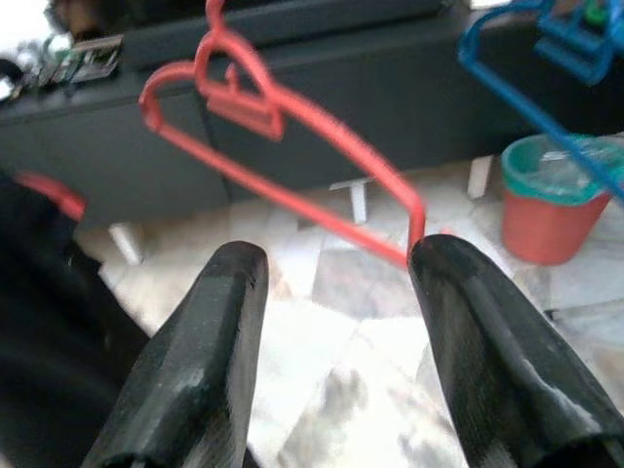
What distance is the surface at (x=377, y=47) from the camera at? -> It's roughly 856 mm from the lens.
Out of the surface at (x=579, y=259) and the surface at (x=467, y=291), which is closer in? -> the surface at (x=467, y=291)
I need to know if the surface at (x=359, y=26) is closer than 1500 mm to the camera. Return a boolean. -> True
Give me the depth of the surface at (x=217, y=278). -> It's about 74 mm away.
Depth reading at the surface at (x=274, y=373)? -> About 929 mm.
Please tell me the depth of the surface at (x=370, y=345) as seen from the camera. -> That's 948 mm.
